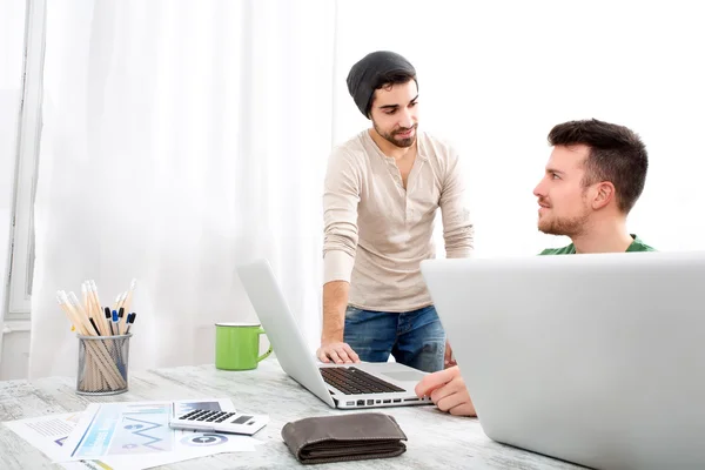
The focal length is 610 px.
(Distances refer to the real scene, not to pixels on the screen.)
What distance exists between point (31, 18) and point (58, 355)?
103 cm

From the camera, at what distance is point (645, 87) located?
2.38 meters

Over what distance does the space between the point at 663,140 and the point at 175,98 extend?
181 cm

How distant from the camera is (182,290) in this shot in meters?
1.96

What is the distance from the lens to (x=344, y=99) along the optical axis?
233 centimetres

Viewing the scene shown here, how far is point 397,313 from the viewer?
1881 mm

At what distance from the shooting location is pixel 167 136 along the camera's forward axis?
1.95 metres

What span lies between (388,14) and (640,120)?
1.08 metres

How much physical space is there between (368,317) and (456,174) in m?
0.53

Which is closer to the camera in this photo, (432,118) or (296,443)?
(296,443)

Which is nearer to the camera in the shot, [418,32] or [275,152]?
[275,152]

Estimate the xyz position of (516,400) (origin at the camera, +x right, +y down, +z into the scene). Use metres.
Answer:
(0.19, 0.20, 0.72)

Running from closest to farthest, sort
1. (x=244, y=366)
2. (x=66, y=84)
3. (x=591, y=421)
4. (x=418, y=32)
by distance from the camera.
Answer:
(x=591, y=421) → (x=244, y=366) → (x=66, y=84) → (x=418, y=32)

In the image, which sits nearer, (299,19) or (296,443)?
(296,443)

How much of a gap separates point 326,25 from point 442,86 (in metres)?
0.57

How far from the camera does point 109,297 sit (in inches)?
72.8

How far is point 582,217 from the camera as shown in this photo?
1.54 m

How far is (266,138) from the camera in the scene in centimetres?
212

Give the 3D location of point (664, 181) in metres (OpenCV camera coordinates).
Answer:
(1.20, -0.21, 2.35)

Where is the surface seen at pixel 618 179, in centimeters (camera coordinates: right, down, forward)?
(67, -14, 154)

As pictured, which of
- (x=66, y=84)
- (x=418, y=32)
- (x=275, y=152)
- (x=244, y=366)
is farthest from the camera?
(x=418, y=32)

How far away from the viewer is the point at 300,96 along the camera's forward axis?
2197mm

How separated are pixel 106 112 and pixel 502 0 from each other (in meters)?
1.69
